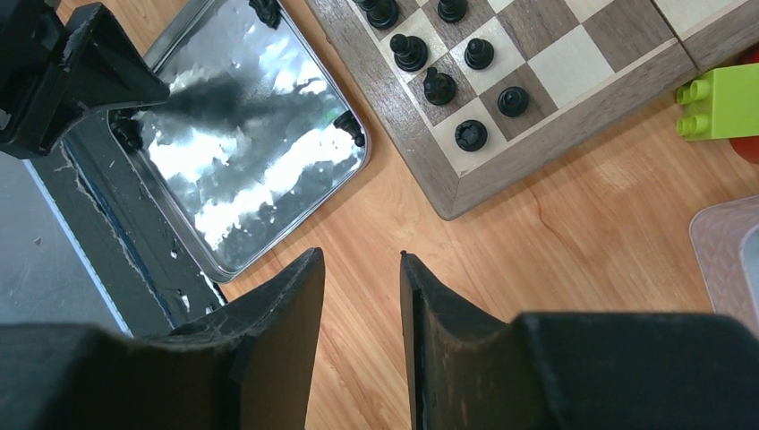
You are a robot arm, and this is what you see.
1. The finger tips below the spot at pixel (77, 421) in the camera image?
No.
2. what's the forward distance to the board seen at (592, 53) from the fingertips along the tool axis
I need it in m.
Roughly 0.104 meters.
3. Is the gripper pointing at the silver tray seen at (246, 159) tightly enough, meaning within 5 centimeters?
No.
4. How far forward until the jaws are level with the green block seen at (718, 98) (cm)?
Roughly 7.0 centimeters.
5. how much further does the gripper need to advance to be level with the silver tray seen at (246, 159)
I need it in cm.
Roughly 13.9 centimeters.
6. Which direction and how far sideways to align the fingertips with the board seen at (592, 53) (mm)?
115 millimeters right.
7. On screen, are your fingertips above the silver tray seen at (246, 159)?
No.
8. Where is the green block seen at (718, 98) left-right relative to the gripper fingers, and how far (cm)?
16.1 centimeters right.
